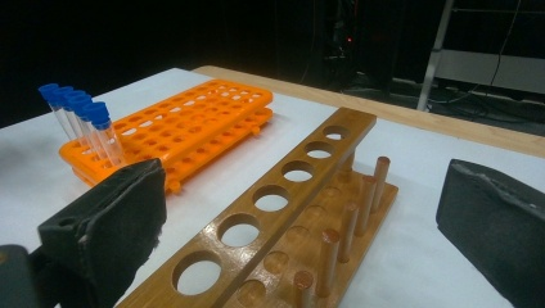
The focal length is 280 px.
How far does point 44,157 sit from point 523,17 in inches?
81.16

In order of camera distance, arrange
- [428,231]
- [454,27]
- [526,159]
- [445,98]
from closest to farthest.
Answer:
[428,231] < [526,159] < [454,27] < [445,98]

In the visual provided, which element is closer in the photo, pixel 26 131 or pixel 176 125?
pixel 176 125

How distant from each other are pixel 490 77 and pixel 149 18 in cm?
164.5

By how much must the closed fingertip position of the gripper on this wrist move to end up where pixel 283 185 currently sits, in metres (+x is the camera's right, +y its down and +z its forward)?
(-0.002, 0.014, 0.064)

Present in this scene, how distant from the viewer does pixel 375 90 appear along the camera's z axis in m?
2.021

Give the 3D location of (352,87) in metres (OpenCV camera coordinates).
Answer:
(0.604, -0.491, 2.086)

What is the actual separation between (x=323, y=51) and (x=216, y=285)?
166.2cm

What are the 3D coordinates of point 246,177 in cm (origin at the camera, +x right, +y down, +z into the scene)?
(-2.9, 2.8, 32.0)

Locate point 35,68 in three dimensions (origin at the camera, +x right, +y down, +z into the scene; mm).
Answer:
(-733, -264, 859)

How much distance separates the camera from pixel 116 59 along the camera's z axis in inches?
43.59

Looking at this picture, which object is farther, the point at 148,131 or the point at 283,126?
the point at 283,126

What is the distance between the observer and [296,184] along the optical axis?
17.7cm

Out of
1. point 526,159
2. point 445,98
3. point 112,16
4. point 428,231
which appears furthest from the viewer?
point 445,98

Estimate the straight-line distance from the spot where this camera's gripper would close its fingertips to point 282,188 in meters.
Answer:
0.065

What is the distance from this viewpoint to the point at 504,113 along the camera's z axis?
5.394ft

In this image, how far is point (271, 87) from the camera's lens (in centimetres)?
58.5

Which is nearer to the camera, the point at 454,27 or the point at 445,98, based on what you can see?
the point at 454,27

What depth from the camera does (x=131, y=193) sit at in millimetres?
67

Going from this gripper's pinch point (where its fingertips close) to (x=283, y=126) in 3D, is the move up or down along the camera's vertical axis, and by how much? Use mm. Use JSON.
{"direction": "up", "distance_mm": 46}

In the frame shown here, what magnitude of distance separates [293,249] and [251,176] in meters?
0.120

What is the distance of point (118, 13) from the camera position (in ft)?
3.498

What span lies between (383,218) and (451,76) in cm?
158.9

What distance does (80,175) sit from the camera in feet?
1.028

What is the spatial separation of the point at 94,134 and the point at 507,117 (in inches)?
80.78

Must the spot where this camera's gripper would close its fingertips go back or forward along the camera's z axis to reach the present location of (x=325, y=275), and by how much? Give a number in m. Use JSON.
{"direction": "forward", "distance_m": 0.058}

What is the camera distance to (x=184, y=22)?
141.0 cm
